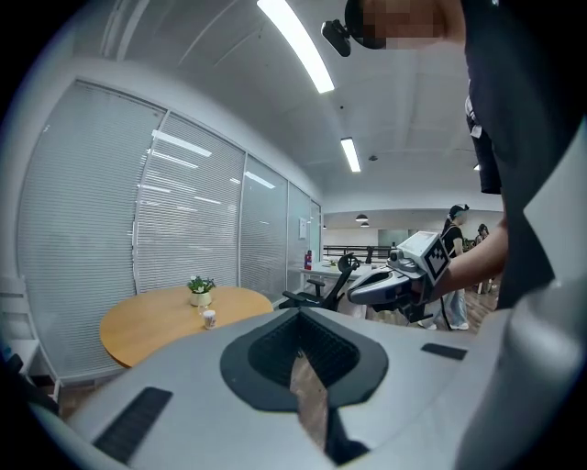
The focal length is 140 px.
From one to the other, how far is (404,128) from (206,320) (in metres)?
3.969

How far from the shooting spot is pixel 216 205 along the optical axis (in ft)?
4.580

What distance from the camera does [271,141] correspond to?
2.180 meters

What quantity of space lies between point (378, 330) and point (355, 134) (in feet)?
11.467

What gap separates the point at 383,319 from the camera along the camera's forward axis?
64.26 inches

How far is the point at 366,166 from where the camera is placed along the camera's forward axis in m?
3.495

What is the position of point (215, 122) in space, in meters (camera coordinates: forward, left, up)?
(1.237, 0.962, 1.377)

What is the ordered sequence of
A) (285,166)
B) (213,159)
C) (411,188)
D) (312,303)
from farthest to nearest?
1. (411,188)
2. (285,166)
3. (213,159)
4. (312,303)

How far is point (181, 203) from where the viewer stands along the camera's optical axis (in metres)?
1.067

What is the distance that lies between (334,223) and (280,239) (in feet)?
11.983

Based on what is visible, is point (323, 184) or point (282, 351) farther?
point (323, 184)

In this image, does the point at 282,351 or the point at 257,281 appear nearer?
the point at 282,351

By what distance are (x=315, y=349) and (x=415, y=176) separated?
4915mm

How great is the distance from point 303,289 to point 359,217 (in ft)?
13.580

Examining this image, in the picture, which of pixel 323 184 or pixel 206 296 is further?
pixel 323 184

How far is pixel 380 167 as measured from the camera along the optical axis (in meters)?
3.466

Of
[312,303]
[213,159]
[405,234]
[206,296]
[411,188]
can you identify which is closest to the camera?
[206,296]

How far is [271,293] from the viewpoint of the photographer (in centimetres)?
216.6

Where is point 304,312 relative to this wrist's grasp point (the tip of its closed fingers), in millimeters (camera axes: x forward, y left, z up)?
(-9, 1, -7)

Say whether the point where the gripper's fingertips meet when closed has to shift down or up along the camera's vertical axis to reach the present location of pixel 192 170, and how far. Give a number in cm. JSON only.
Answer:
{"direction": "up", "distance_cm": 72.8}

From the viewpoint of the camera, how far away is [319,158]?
327.5cm

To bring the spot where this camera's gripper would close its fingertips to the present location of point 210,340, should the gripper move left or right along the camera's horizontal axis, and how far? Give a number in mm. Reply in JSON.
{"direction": "left", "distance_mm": 54}

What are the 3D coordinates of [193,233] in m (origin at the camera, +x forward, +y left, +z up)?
(1.184, 0.996, 0.030)

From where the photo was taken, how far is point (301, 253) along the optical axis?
305.9cm

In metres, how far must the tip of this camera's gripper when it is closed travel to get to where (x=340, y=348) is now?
0.052

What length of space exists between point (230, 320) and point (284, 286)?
1.979 meters

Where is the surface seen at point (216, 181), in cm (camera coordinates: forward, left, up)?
(138.2, 88.6, 63.0)
